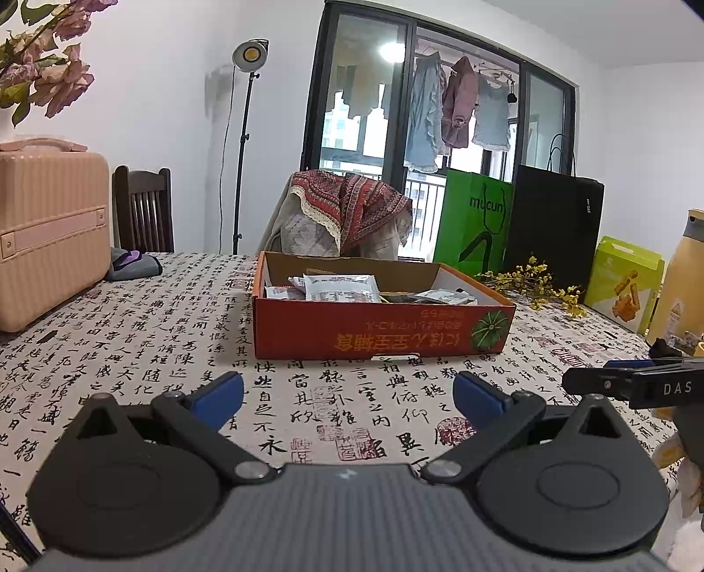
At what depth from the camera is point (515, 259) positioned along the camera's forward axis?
76.9cm

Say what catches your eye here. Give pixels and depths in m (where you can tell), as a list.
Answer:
- black bag [555,220]: 0.701 m
- shallow red cardboard box [379,335]: 0.356 m
- lime carton [625,286]: 0.577 m
- ribbed pink hard case [51,238]
- yellow-flowered sprig [539,282]: 0.689 m
- tablecloth [145,348]: 0.317 m

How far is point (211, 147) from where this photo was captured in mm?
1652

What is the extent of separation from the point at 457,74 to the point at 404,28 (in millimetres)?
961

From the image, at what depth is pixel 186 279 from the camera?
56.3 cm

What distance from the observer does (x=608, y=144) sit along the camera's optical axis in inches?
86.96

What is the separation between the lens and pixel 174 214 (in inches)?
50.19

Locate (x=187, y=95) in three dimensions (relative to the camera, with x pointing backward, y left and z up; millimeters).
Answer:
(-1175, 738, 906)

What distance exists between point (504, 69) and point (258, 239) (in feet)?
9.855

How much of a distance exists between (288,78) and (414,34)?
100.9cm

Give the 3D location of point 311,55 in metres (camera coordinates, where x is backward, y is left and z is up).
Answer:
(-1.690, 0.237, 1.517)

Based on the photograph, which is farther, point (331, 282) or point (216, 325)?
point (216, 325)

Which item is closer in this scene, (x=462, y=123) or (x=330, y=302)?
(x=330, y=302)

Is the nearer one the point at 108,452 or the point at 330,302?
the point at 108,452

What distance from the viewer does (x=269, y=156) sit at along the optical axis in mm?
1766

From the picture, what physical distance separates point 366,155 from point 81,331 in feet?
9.789

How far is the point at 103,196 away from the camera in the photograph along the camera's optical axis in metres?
0.433

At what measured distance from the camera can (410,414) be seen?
278mm
